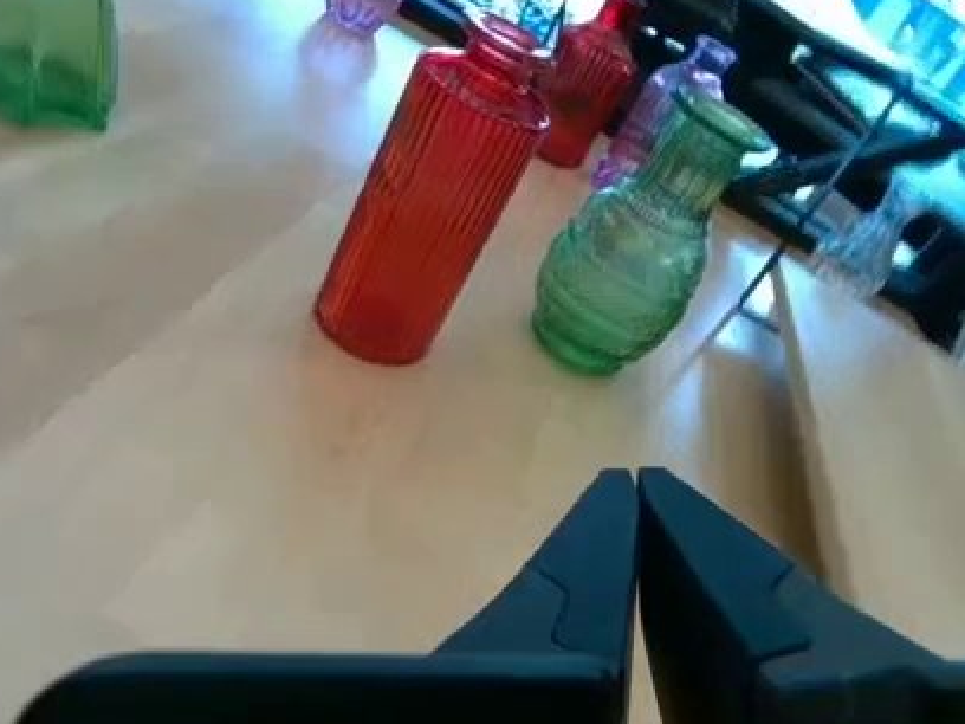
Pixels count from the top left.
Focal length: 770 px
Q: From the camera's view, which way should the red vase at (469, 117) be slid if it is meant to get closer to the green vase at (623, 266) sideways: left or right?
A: right
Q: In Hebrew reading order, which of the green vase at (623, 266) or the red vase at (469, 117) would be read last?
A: the red vase
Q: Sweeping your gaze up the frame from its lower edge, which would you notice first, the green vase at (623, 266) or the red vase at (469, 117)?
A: the green vase
